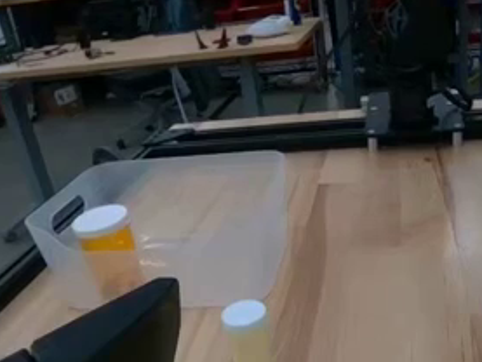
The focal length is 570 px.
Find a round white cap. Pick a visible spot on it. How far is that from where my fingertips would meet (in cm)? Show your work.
Where the fingertips would meet: at (360, 313), depth ≈ 11.0 cm
Round white cap: at (101, 220), depth ≈ 45.1 cm
Forward = object depth - fingertip depth = 45.1 - 11.0 = 34.1 cm
Right of the fingertips ≈ -17.6 cm
Down from the fingertips ≈ -1.4 cm
Straight-line distance = √(forward² + right² + down²) = √(34.1² + (-17.6)² + (-1.4)²) = 38.4 cm
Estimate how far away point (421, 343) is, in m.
0.38
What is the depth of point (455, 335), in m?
0.38
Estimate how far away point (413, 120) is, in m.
0.72
